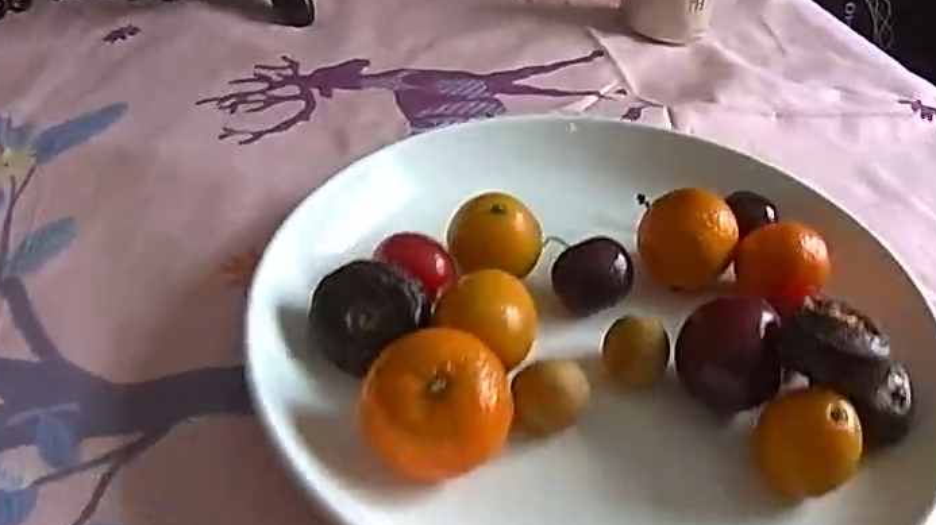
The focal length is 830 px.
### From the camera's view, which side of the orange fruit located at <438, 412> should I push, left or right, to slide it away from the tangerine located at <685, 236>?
right

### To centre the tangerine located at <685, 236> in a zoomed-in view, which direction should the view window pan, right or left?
right

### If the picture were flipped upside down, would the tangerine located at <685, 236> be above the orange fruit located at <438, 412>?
no

